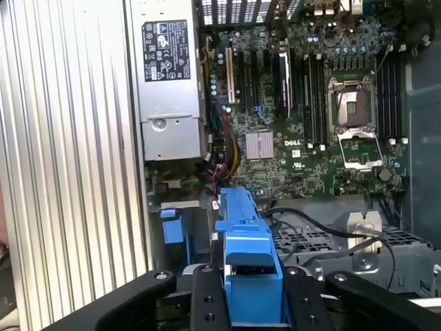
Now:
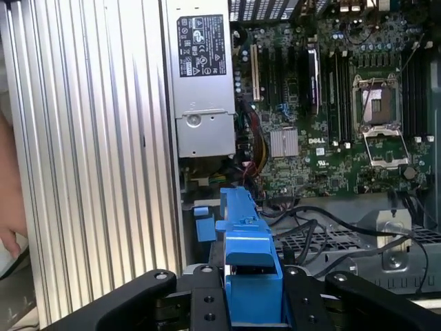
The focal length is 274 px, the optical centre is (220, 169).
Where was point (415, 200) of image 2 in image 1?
[390, 201]
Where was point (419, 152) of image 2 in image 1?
[394, 153]
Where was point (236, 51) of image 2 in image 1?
[211, 54]
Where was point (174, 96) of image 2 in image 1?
[140, 101]
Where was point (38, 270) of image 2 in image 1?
[19, 272]
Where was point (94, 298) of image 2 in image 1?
[74, 298]
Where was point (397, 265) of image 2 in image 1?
[367, 266]
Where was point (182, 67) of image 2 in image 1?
[147, 71]
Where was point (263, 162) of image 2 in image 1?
[236, 164]
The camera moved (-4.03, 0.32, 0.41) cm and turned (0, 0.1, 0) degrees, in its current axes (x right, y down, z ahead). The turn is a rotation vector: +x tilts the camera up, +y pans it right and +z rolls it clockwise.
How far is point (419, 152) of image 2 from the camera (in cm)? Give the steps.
Same point in image 1: (394, 153)
Lens distortion: small
With the camera's turn undone = (394, 153) rotated by (0, -0.1, 0) degrees = (393, 153)
Disparity in x = 393 - 419 = -26 px
Pixels from centre = 393 - 220 = 173 px
Depth = (focal length * move right - pixels from centre * move ahead) / disparity = (274 * (-4.03) - 173 * 0.41) / (-26) = (-1104.22 - 70.93) / (-26) = -1175.15 / (-26) = 45.2 cm
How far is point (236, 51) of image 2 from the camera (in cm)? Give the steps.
Same point in image 1: (211, 54)
Lens distortion: small
With the camera's turn undone = (211, 54) rotated by (0, -0.1, 0) degrees = (211, 54)
Disparity in x = 211 - 236 = -25 px
Pixels from centre = 211 - 220 = -9 px
Depth = (focal length * move right - pixels from centre * move ahead) / disparity = (274 * (-4.03) - (-9) * 0.41) / (-25) = (-1104.22 - (-3.69)) / (-25) = -1100.53 / (-25) = 44.0 cm
